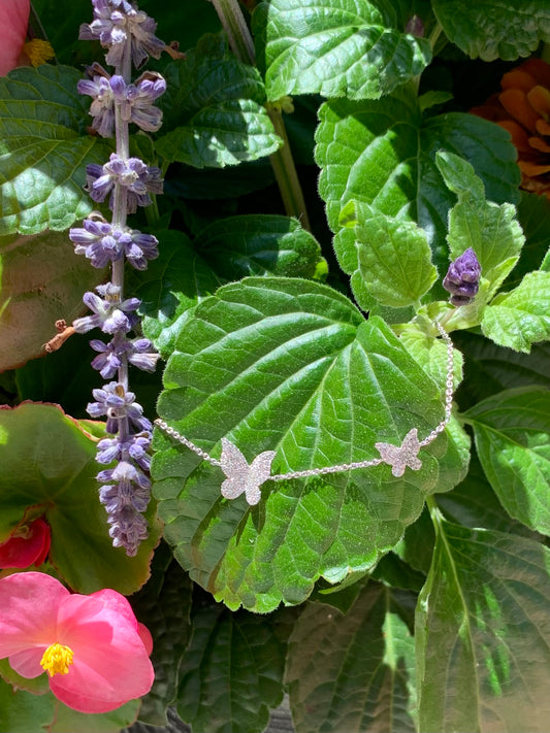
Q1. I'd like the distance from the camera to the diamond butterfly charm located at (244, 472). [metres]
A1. 0.247 metres

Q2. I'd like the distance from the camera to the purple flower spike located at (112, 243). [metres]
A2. 0.236 metres

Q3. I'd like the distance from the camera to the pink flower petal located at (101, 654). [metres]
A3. 0.268 metres

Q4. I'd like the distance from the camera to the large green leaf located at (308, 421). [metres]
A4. 0.253 metres

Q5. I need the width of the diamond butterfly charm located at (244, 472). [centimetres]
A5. 1.3 centimetres

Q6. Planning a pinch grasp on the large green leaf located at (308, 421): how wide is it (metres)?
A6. 0.067 metres

